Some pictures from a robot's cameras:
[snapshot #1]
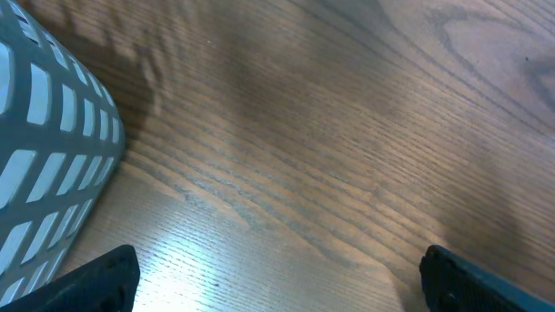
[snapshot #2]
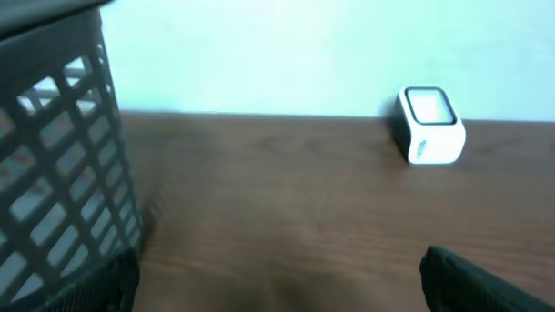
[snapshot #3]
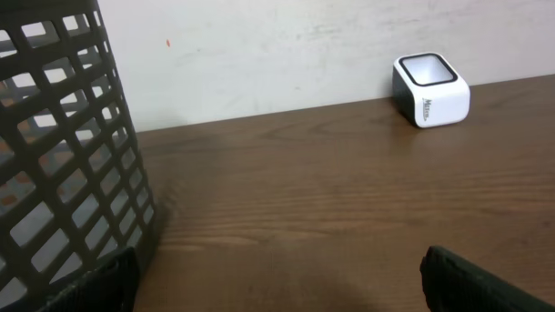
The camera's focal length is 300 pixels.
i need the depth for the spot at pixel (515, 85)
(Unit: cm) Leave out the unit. 57.2
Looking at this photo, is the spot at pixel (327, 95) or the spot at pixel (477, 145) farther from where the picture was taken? spot at pixel (327, 95)
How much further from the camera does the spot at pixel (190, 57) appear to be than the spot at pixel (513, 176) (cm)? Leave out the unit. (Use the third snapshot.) 21.2
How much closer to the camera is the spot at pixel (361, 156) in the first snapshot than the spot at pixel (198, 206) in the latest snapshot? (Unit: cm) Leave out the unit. 12.2
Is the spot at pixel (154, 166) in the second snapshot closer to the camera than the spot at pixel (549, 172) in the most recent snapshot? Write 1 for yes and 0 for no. 0
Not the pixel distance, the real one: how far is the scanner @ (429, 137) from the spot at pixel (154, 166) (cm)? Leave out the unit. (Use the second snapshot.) 44.4
